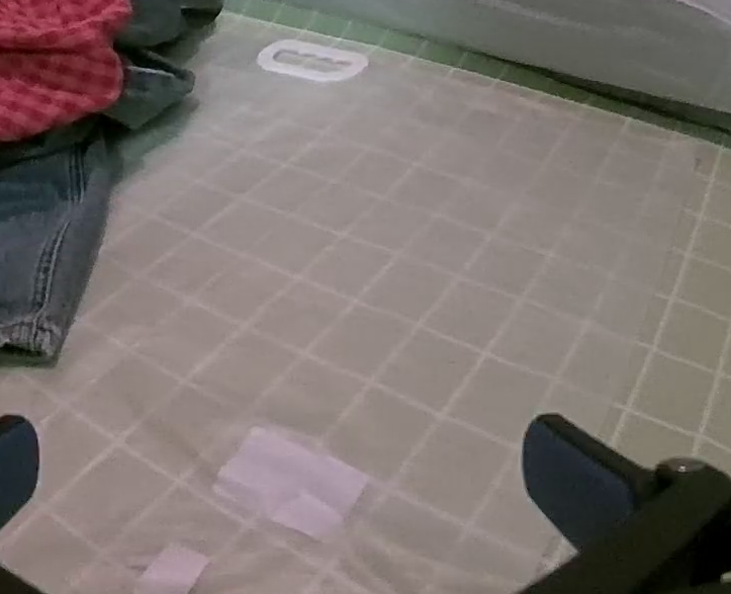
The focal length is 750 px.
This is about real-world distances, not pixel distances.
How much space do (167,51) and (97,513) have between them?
0.464m

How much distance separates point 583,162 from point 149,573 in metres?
0.379

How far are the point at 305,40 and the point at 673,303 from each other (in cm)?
39.5

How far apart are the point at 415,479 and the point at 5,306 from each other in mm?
231

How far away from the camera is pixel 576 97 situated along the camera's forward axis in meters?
0.566

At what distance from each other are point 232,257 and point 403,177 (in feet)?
0.423

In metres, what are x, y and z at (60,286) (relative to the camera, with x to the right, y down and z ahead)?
(-0.166, -0.004, 0.389)

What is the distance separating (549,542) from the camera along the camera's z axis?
29.2cm

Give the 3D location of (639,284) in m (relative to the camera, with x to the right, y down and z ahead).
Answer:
(0.156, -0.005, 0.410)

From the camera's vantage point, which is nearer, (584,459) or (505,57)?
(584,459)

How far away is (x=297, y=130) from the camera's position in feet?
1.739

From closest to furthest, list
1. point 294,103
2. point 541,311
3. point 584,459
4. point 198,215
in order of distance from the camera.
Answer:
point 584,459 < point 541,311 < point 198,215 < point 294,103

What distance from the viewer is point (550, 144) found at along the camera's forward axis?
20.33 inches

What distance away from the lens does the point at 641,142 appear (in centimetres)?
52.0

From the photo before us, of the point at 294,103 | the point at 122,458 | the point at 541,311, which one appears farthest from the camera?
the point at 294,103

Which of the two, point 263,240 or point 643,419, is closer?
point 643,419

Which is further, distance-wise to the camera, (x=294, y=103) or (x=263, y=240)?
(x=294, y=103)

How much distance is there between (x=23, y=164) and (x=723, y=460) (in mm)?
448

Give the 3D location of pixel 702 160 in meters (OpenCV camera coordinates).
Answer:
(0.245, -0.093, 0.502)

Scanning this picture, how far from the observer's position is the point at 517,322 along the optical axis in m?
0.388

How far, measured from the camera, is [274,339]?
14.98 inches

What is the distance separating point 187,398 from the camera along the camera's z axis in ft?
1.152

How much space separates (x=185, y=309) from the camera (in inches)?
15.57
